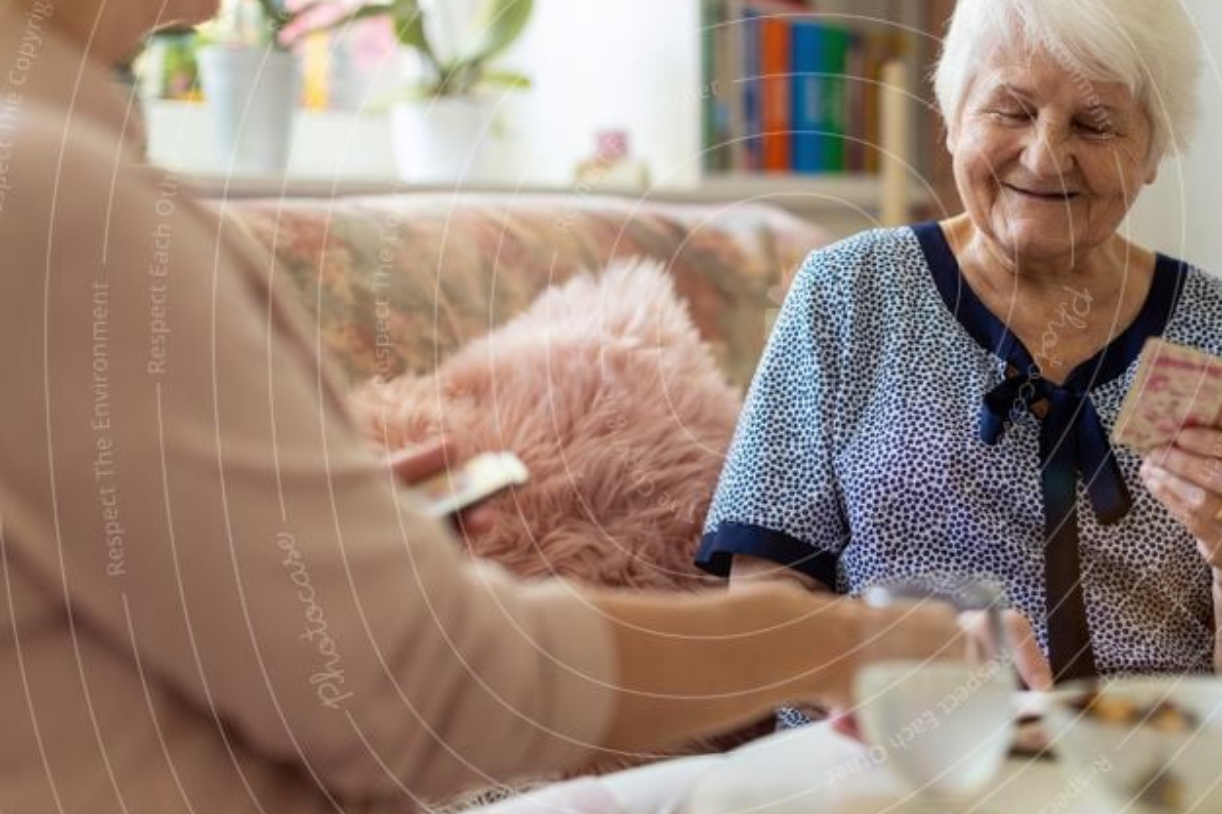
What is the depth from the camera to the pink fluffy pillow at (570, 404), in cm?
113.4
